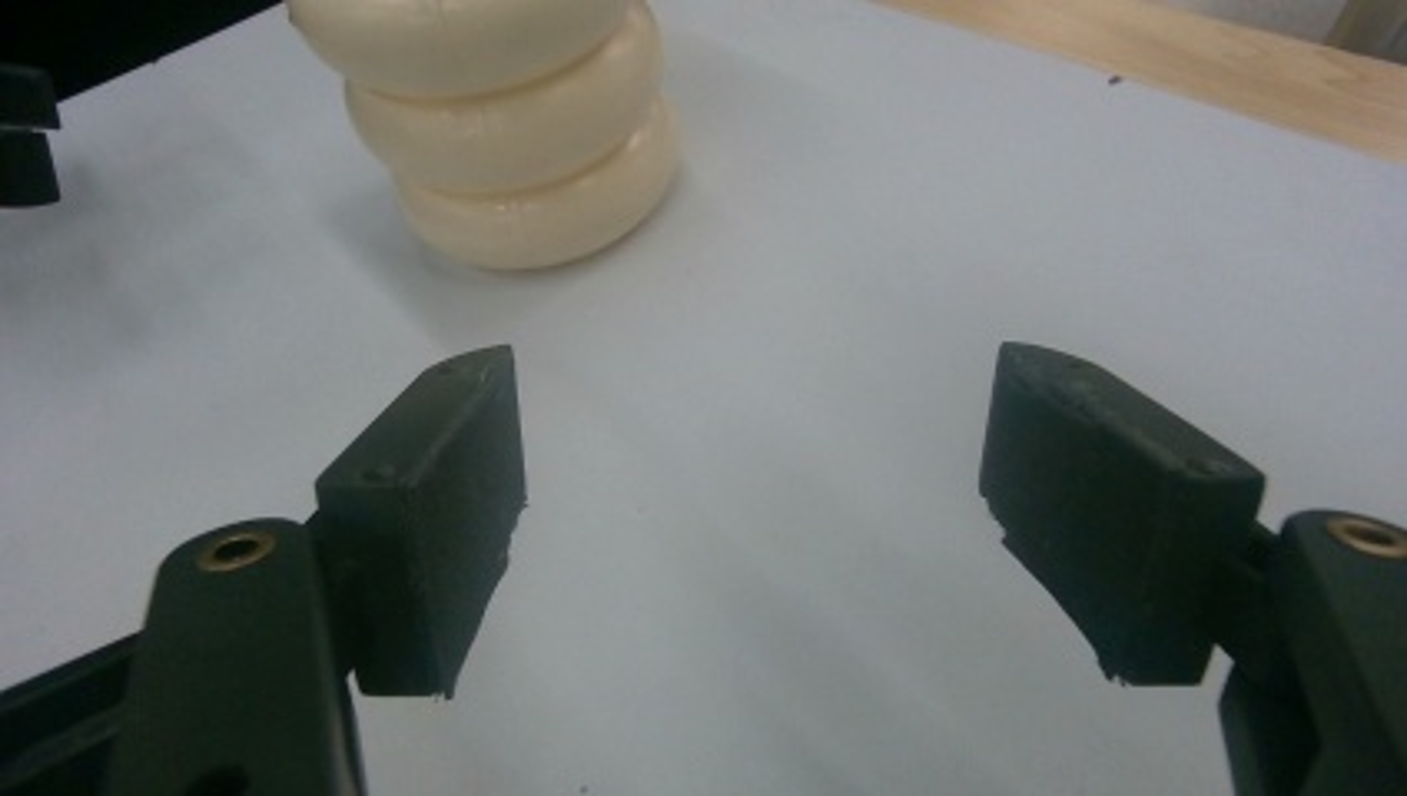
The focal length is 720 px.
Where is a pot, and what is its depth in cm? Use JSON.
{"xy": [506, 124], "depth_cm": 20.4}
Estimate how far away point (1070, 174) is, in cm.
25.1
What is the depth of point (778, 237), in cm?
24.9
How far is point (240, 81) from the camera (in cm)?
36.8
